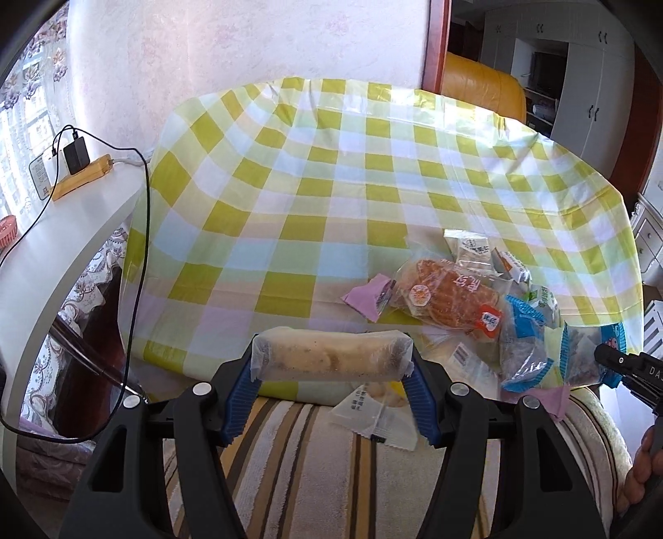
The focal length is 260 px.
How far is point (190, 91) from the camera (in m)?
0.59
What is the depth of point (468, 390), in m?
0.07
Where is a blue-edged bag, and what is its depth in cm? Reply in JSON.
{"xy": [523, 348], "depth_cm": 17.3}
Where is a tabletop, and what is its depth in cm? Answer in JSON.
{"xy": [331, 174], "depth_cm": 44.3}
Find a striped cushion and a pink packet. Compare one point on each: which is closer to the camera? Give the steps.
Striped cushion: at (313, 465), depth ≈ 12.4 cm
Pink packet: at (366, 295), depth ≈ 22.8 cm
Compare the depths: 12.4 < 22.8
Closer: striped cushion
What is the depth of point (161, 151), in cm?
25.2
